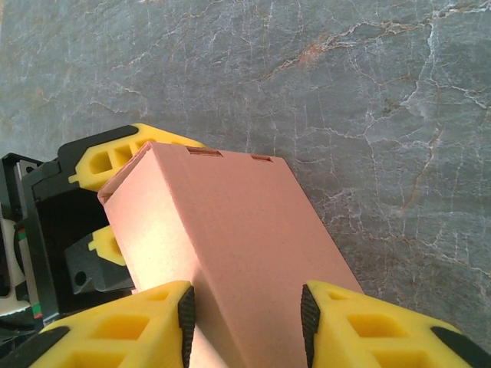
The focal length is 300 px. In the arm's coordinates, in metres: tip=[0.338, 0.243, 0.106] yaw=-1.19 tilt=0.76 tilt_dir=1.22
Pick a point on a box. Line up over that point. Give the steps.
Box: at (223, 231)
Where the gripper would land: (265, 286)
Offset right in the picture ≈ -0.016 m
Offset up in the picture ≈ 0.018 m
Picture right, in the arm's axes = (cos(yaw), sin(yaw)) = (cos(-1.19), sin(-1.19)) = (0.372, -0.928)
Picture up, in the arm's axes = (-sin(yaw), cos(yaw)) = (0.928, 0.372)
Move = offset right × picture right + offset up × picture up = -0.016 × (0.372, -0.928) + 0.018 × (0.928, 0.372) = (0.011, 0.022) m
New position = tip + move = (0.338, 0.243) + (0.011, 0.022) = (0.349, 0.265) m
Length of the move = √(0.011² + 0.022²) = 0.025 m
Lined up to begin with (within 0.02 m)? 0.025 ≥ 0.02, so no
